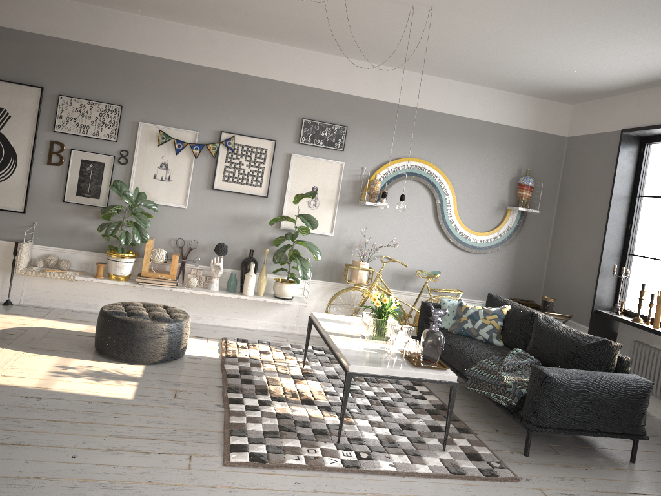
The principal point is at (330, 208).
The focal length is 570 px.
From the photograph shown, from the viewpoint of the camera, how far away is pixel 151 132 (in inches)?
226

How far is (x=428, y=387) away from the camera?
4.94 meters

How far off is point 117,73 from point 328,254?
2.83 meters

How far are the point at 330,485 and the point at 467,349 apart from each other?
2.26 metres

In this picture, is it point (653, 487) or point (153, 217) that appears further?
point (153, 217)

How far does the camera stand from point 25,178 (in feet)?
18.1

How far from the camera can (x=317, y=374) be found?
4.76m

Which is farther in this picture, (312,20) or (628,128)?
(628,128)

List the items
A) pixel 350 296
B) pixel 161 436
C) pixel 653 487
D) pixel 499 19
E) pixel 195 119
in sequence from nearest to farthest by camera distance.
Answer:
pixel 161 436
pixel 653 487
pixel 499 19
pixel 195 119
pixel 350 296

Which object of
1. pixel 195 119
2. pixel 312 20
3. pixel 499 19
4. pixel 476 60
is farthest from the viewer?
pixel 195 119

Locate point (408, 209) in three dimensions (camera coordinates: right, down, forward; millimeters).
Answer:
(870, 7, 6336)

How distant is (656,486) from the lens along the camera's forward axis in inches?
143

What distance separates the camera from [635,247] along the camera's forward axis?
5.82 metres

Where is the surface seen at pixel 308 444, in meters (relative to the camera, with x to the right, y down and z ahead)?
(-0.13, 1.39, 3.38)

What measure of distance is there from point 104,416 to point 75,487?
2.61 ft

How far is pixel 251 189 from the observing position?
5.96m

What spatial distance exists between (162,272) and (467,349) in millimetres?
3014

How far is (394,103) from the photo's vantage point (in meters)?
6.24

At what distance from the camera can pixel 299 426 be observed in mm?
3642

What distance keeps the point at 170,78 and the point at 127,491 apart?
4.14 m

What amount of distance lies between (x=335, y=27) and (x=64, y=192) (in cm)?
306

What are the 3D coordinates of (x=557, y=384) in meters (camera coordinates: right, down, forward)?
(1.47, 1.14, 3.71)

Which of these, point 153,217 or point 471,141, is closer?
point 153,217
